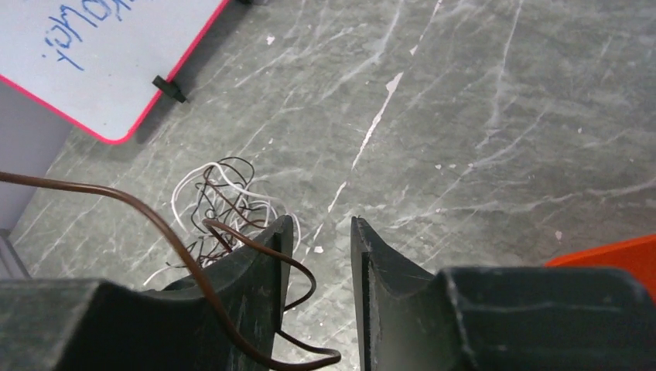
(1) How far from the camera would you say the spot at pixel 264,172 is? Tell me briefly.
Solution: 343 mm from the camera.
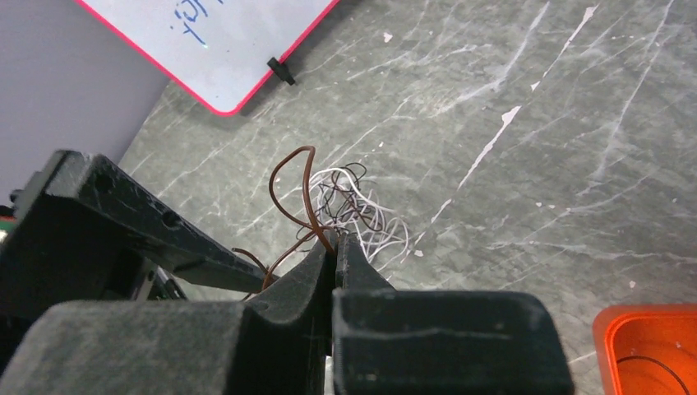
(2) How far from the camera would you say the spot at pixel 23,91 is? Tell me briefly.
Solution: 493 mm from the camera.
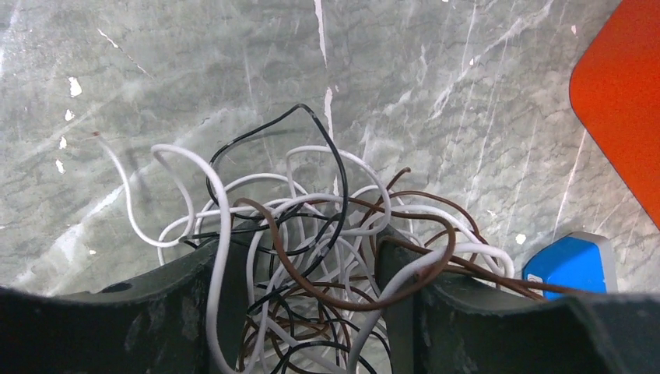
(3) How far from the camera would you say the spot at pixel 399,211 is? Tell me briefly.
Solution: 176 mm from the camera.
